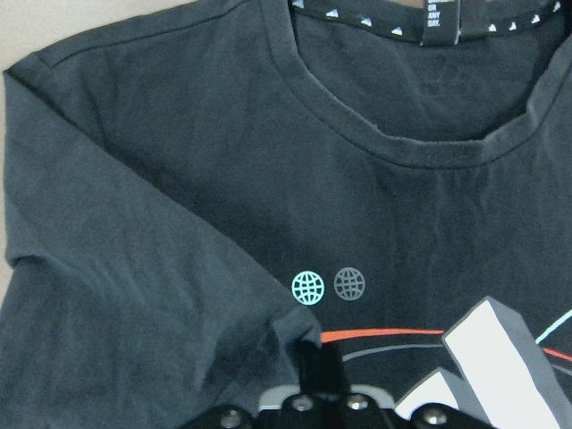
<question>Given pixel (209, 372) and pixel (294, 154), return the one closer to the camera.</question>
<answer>pixel (209, 372)</answer>
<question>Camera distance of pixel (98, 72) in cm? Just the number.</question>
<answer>23.9</answer>
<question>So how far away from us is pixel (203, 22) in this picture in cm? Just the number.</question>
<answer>24.9</answer>
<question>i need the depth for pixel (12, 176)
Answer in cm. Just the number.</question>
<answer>22.2</answer>
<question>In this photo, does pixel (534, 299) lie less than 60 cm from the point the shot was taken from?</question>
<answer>Yes</answer>
